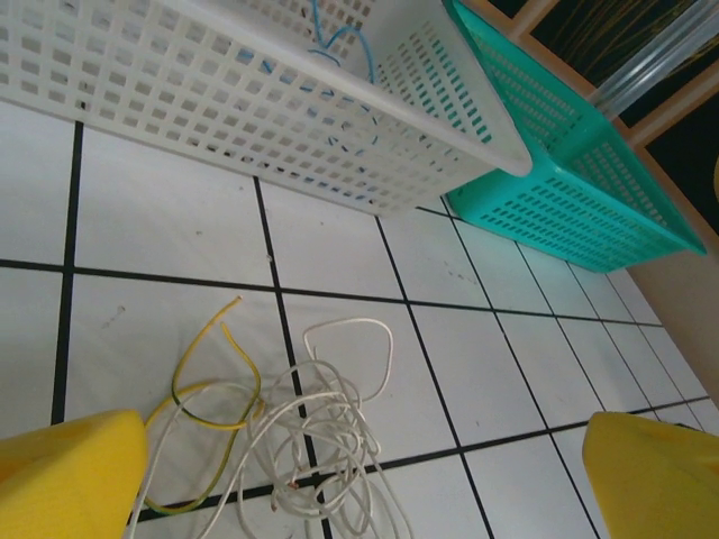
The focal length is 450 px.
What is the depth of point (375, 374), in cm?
25.5
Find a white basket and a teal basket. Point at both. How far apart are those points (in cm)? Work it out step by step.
White basket: pixel (214, 81), depth ~ 19.9 cm
Teal basket: pixel (588, 207), depth ~ 40.1 cm
Gap in the image plane ~ 27.6 cm
Depth gap = 40.1 - 19.9 = 20.2 cm
Total distance = sqrt(gap in the image plane**2 + depth gap**2) = sqrt(27.6**2 + 20.2**2) = 34.2 cm
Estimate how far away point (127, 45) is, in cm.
17.9
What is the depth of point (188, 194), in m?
0.25
